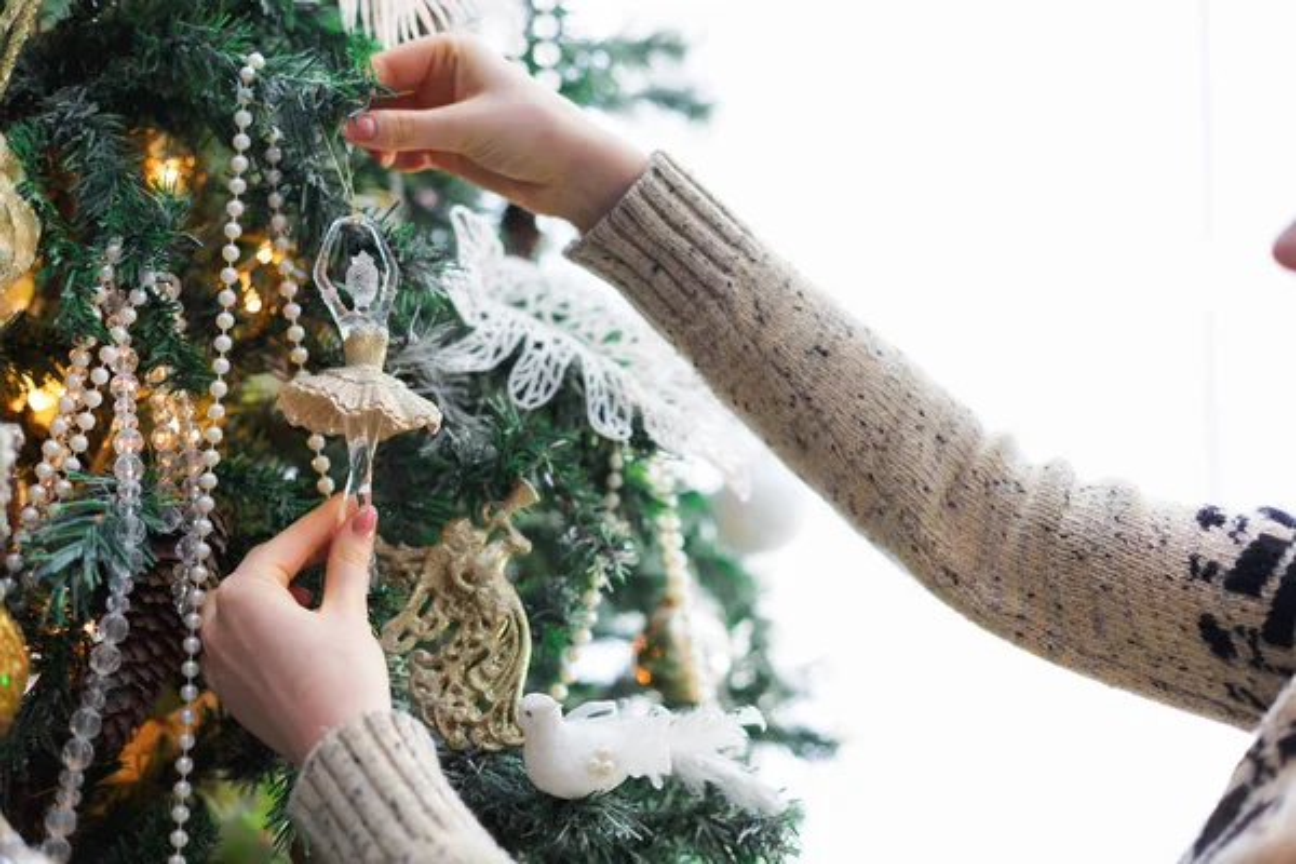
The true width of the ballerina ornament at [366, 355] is 0.07 metres.
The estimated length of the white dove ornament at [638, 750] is 0.12 metres.
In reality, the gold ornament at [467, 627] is 0.07 metres wide.
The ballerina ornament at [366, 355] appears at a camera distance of 0.89 metres.
